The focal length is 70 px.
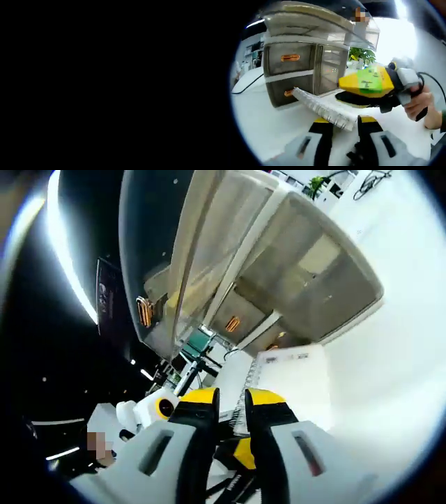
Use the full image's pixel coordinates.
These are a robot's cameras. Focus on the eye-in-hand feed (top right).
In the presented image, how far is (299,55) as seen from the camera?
11.2 cm

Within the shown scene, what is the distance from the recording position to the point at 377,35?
136mm

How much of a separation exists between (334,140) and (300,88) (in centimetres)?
12.5

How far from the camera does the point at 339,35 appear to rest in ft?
0.523

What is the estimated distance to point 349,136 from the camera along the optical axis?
0.102 meters

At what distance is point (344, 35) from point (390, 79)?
179 millimetres

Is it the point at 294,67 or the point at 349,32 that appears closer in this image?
the point at 294,67

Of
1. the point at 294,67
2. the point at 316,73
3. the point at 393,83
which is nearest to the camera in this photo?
the point at 393,83

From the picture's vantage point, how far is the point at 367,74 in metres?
0.066

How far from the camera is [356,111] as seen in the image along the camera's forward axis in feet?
0.555

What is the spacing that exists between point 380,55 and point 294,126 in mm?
2430

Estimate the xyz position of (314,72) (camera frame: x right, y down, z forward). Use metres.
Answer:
(-0.066, -0.029, 0.156)

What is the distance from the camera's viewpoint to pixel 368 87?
0.199 ft

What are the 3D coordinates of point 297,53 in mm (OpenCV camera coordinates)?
(-85, -60, 109)

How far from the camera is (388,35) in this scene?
4.920 ft

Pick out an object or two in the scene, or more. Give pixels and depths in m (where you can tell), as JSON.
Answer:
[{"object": "green plant", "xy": [363, 55], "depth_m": 0.692}, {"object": "black cable", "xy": [252, 83]}, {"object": "white spiral notebook", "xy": [325, 109]}, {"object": "white desk", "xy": [262, 118]}]

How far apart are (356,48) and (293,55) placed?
728 mm

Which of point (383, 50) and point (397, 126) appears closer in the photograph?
point (397, 126)
